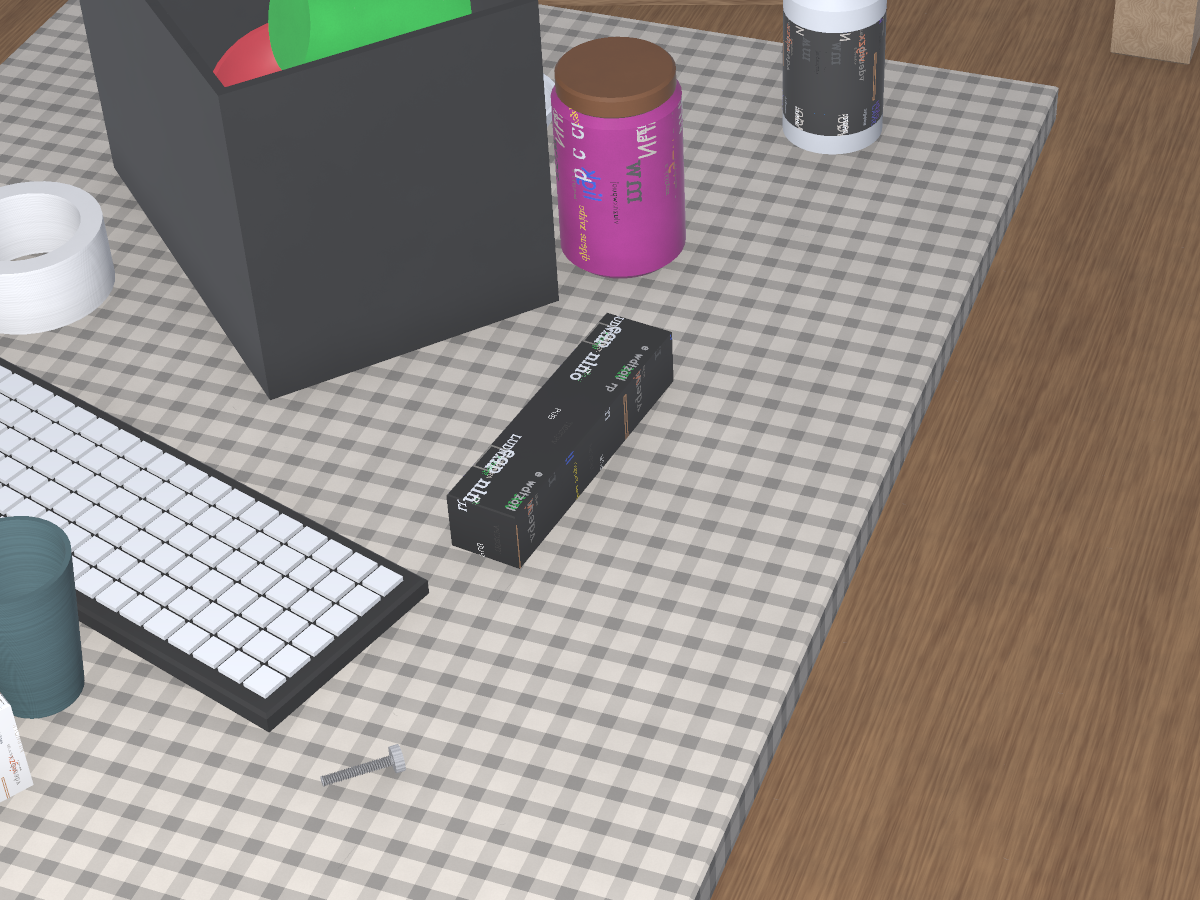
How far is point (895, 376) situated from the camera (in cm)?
149.8

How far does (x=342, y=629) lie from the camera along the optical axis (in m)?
1.33

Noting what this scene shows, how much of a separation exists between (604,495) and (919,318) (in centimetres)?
25.5

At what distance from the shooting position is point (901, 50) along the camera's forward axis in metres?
3.31

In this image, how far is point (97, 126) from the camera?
5.763 feet

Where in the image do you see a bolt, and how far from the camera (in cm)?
[369,766], 126.0 cm

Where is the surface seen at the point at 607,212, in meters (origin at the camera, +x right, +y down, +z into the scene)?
(0.005, -0.151, 1.548)

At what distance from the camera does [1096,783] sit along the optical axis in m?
2.30

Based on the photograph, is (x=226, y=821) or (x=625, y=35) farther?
(x=625, y=35)

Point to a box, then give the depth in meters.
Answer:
[560, 440], 1.404 meters

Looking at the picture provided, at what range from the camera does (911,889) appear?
2216mm

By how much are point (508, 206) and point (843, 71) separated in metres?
0.28

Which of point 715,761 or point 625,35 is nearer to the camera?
point 715,761

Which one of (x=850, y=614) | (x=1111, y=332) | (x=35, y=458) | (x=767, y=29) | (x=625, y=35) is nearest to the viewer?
(x=35, y=458)

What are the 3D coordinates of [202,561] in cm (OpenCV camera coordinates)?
(-22.4, 6.3, 137.7)

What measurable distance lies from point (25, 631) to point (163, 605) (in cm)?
10.8

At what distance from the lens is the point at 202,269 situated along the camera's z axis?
5.116 feet

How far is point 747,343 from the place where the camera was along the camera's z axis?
1.53 meters

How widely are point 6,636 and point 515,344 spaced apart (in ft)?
1.35
